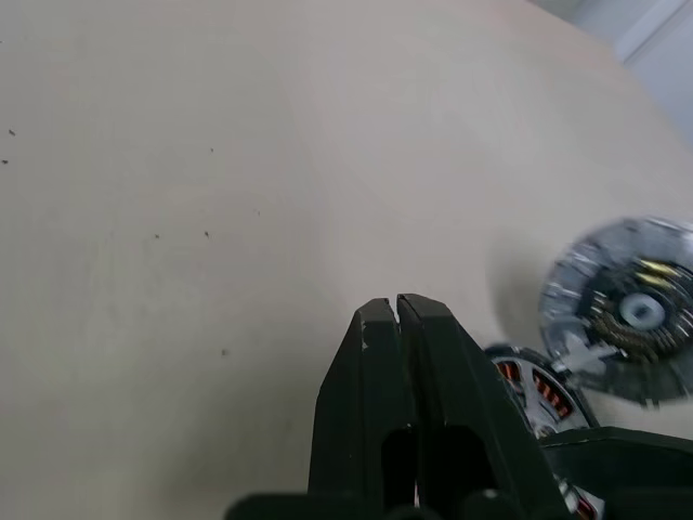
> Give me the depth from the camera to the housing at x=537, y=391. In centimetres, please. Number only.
19.7
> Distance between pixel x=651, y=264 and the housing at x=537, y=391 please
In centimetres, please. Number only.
8.0
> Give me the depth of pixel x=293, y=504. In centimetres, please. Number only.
5.2
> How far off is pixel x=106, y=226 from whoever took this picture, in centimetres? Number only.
16.5
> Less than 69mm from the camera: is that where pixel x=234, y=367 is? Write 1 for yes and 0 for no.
0
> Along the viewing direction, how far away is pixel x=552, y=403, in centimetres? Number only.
19.7
